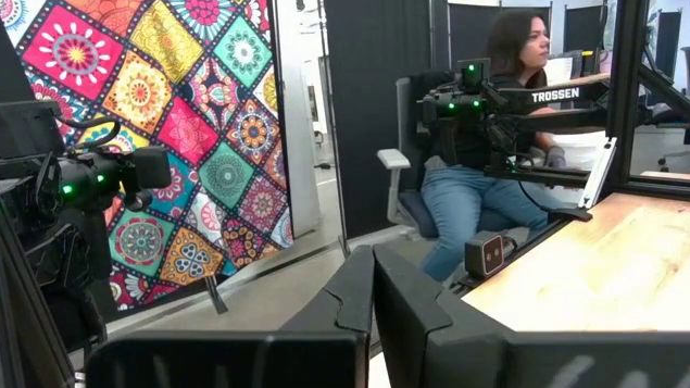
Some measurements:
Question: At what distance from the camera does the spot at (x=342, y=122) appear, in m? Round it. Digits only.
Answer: 2.22

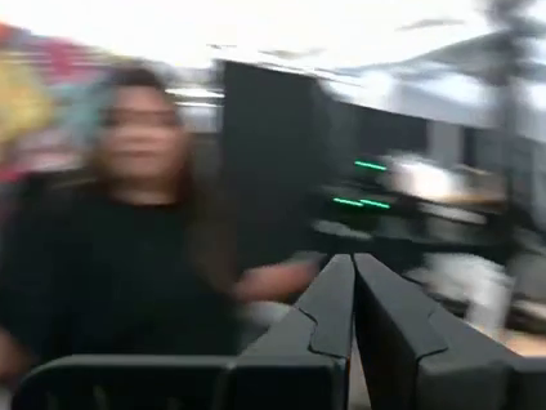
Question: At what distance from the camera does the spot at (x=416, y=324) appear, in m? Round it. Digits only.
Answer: 0.07

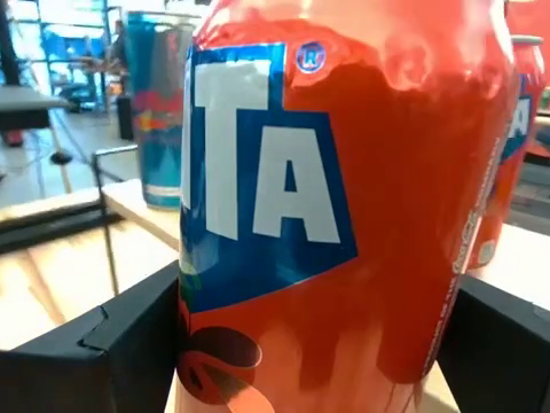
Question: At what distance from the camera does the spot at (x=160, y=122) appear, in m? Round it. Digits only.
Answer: 0.25

